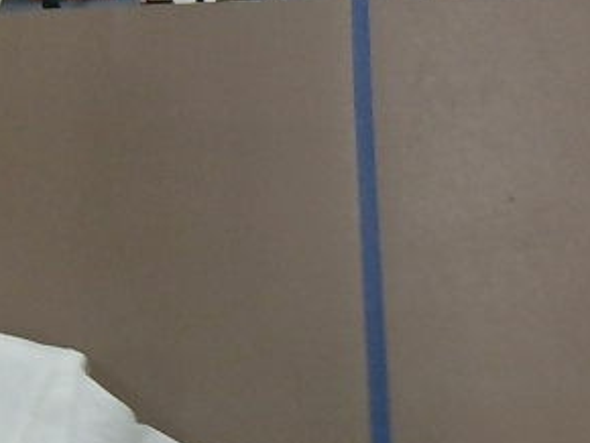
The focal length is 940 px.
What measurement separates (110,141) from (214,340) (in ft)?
0.423

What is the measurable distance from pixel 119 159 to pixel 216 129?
5.4 cm

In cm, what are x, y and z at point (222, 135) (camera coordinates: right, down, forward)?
(-3.8, -4.6, 51.8)

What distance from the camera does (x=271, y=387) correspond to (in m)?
0.454

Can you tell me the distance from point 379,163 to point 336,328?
9.5 centimetres

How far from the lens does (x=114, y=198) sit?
1.664ft

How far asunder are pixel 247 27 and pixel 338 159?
0.328 ft

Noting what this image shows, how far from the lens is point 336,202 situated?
0.494m

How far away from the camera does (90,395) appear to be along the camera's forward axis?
0.460 m

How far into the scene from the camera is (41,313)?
482 millimetres

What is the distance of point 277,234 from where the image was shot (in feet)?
1.604

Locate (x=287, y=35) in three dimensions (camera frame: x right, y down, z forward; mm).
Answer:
(-3, -104, 542)

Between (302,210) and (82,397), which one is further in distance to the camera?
(302,210)

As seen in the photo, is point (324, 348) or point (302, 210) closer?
point (324, 348)

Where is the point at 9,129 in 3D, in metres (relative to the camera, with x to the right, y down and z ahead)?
(-0.152, -0.049, 0.531)

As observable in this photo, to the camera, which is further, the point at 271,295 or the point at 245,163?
the point at 245,163

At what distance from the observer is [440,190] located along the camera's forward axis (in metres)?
0.491

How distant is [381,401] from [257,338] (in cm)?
6.9

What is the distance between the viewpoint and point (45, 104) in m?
0.536

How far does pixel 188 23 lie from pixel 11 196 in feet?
0.450

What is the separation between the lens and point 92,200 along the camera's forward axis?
0.508 m
